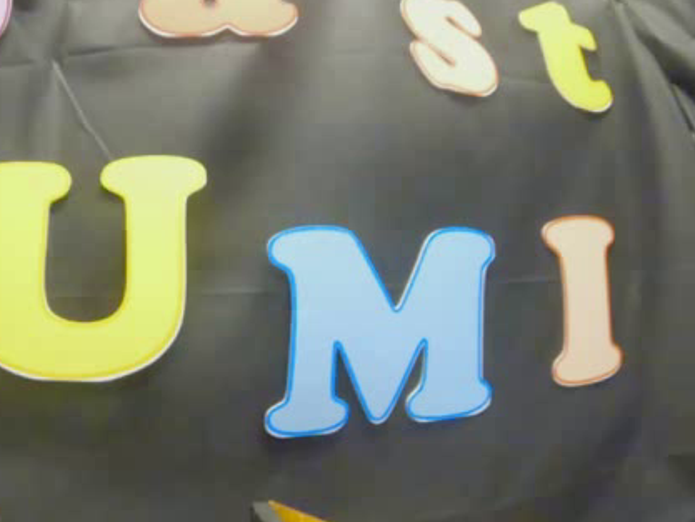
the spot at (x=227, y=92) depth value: 29 inches
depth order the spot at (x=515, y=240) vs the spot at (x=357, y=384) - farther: The spot at (x=515, y=240)
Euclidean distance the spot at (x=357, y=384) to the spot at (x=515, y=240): 15 inches
